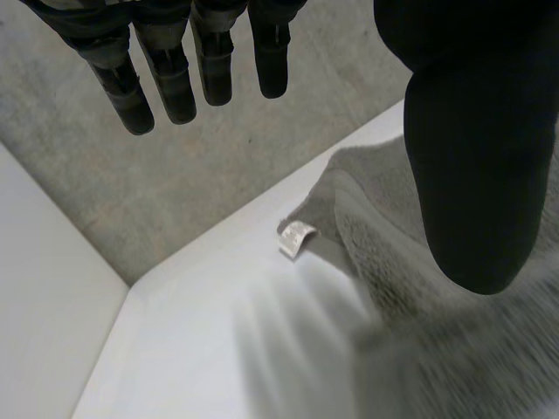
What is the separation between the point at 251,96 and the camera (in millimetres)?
647

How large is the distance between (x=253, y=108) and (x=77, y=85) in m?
0.305

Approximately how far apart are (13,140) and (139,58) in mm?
253

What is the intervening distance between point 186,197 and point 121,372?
35.8 centimetres

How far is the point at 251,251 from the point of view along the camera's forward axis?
1.440 feet

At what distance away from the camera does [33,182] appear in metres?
0.587

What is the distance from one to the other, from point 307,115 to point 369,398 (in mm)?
580

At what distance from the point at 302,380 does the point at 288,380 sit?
0.46 inches

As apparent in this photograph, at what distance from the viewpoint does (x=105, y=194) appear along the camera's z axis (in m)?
0.627

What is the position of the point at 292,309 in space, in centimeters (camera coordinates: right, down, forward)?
(1.0, 8.0, 28.4)

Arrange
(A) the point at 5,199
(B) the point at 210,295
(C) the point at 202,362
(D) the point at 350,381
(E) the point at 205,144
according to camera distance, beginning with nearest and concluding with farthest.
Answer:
1. (D) the point at 350,381
2. (C) the point at 202,362
3. (B) the point at 210,295
4. (A) the point at 5,199
5. (E) the point at 205,144

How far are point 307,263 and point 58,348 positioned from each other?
32.1cm

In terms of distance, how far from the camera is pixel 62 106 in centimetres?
58.1

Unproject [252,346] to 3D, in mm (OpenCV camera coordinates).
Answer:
(-22, 108, 273)

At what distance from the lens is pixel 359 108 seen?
701 millimetres

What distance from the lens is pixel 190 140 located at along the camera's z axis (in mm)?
640

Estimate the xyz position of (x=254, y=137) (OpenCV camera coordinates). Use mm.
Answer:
(-50, -145, 665)

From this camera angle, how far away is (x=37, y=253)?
0.484m

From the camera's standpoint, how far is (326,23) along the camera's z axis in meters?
0.650

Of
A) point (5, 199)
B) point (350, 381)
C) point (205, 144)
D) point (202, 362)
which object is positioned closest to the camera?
point (350, 381)

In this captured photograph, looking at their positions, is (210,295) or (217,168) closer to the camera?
(210,295)

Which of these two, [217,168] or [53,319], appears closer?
[53,319]

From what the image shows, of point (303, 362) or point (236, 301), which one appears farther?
point (236, 301)
